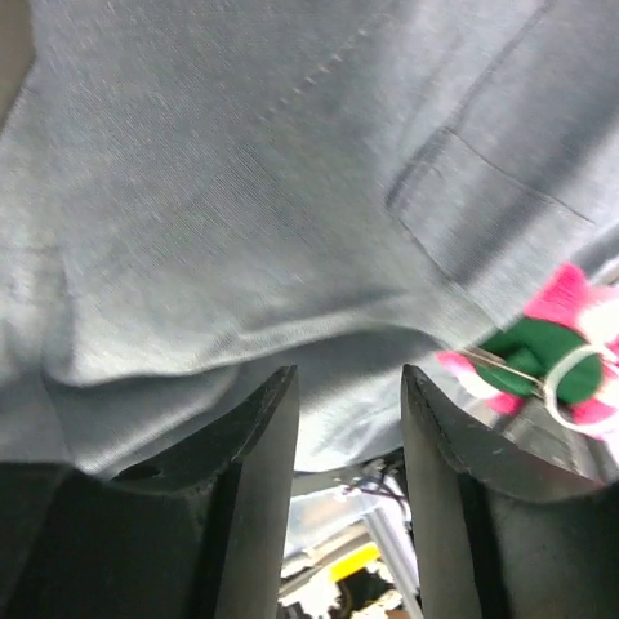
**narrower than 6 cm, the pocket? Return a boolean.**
True

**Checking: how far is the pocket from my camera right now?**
Approx. 13.5 cm

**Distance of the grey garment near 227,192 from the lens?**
Approx. 11.9 cm

